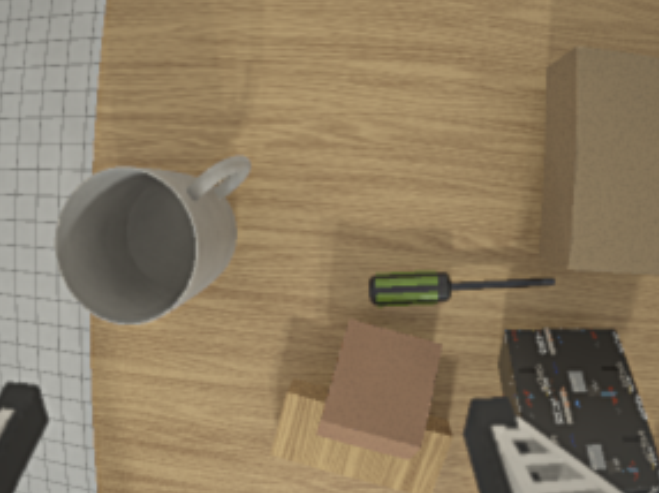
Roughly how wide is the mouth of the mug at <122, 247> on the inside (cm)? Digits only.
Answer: 9
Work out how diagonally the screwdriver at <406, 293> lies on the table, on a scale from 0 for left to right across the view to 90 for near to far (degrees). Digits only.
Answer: 3
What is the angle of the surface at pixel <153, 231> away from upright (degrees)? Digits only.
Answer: 90
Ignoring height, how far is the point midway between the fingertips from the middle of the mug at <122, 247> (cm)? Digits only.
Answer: 13
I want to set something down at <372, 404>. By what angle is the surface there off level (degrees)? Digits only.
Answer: 39
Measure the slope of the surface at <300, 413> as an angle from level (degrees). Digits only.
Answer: 0
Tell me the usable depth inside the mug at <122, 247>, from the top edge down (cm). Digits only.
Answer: 10
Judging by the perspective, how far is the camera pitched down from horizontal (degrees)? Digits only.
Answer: 83
